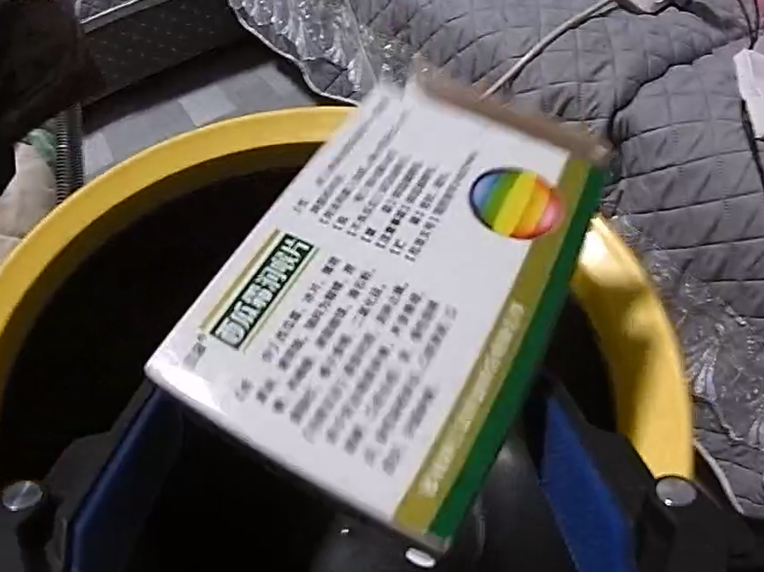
How wide must the gripper open to fit around the box at (x=385, y=319) in millimeters? Tell me briefly. 64 mm wide.
Along the viewing direction, how far away is the box at (x=385, y=319) in millimeters? Tell me briefly. About 103 mm from the camera.
